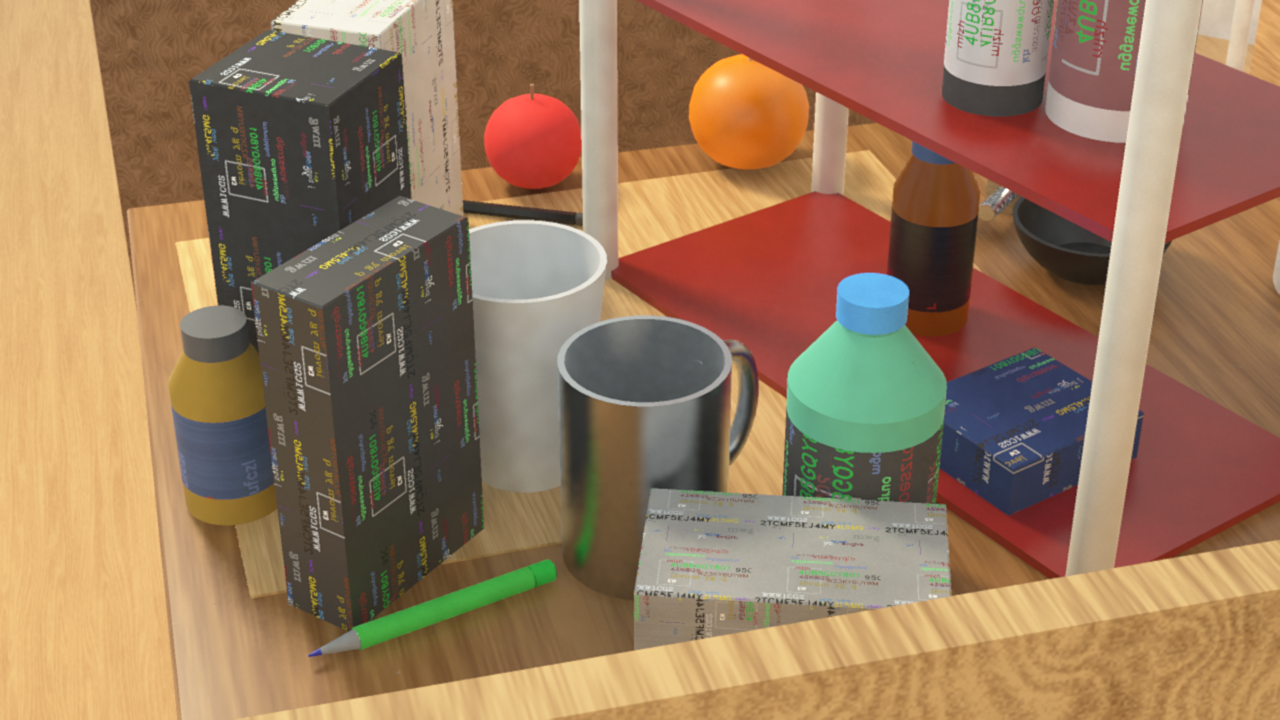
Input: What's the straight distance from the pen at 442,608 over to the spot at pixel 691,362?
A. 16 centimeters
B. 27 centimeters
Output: A
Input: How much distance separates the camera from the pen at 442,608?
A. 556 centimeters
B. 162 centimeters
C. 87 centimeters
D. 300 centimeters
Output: C
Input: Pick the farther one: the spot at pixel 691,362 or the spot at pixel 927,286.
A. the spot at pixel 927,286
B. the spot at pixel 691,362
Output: A
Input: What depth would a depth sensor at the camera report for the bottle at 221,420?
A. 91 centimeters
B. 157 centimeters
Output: A
